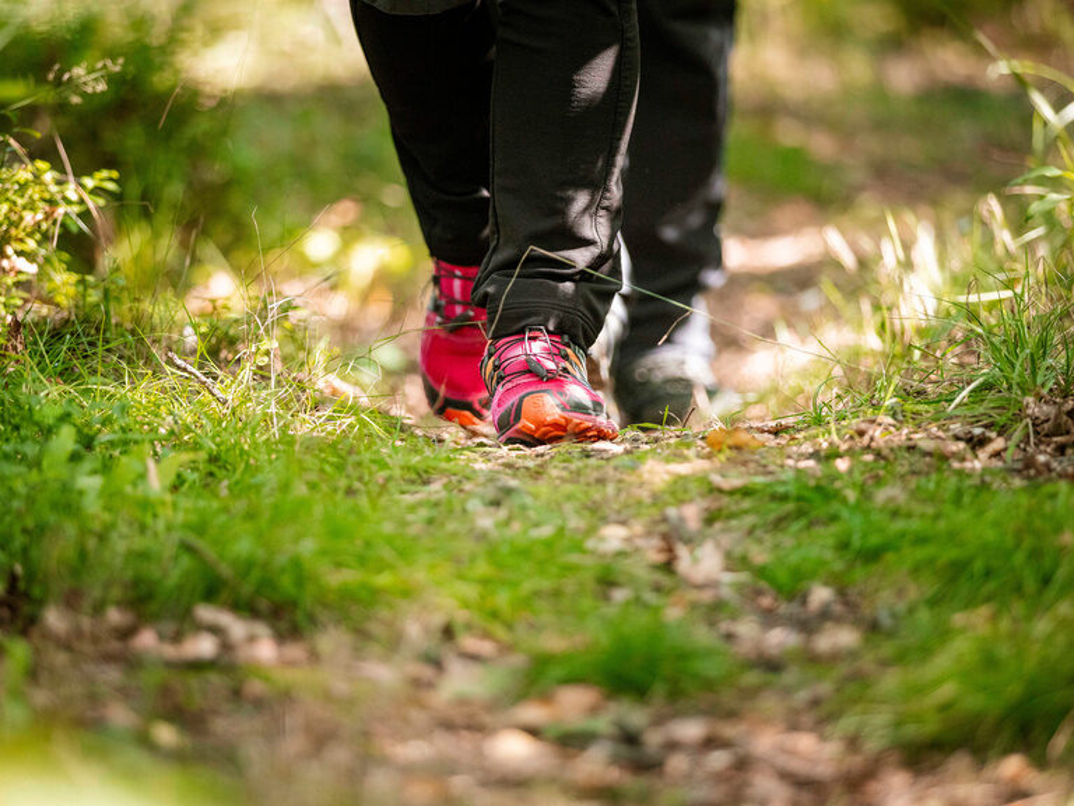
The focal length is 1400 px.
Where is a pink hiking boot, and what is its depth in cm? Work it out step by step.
Location: (455, 347)
Edges: (449, 263), (459, 424)
Span in pixels = √((459 − 449)² + (424 − 263)²) = 161 px
Real span ≈ 14.0 cm
Distance from the camera = focal length × real span / span in pixels = 1400 × 14.0 / 161 = 121.7 cm
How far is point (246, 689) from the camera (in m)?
0.756
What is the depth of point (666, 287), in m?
1.296
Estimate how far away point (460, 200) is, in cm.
115.9
